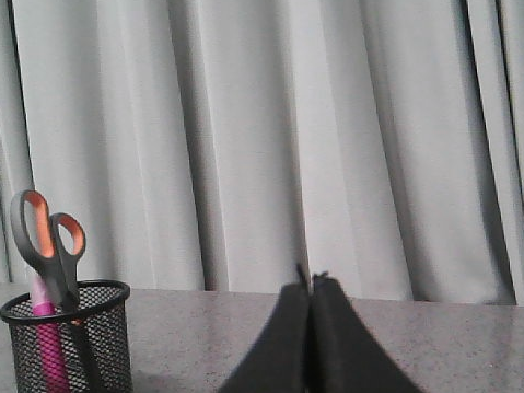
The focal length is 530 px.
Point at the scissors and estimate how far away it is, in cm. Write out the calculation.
Location: (51, 259)
Opposite edges: (20, 192), (76, 280)
Apparent size = √((76 − 20)² + (280 − 192)²) = 104 px
Actual size ≈ 8.5 cm
Distance from the camera = focal length × actual size ÷ apparent size = 530 × 8.5 ÷ 104 = 43.3 cm
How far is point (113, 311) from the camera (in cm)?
40.0
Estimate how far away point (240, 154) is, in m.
0.703
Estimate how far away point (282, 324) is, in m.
0.092
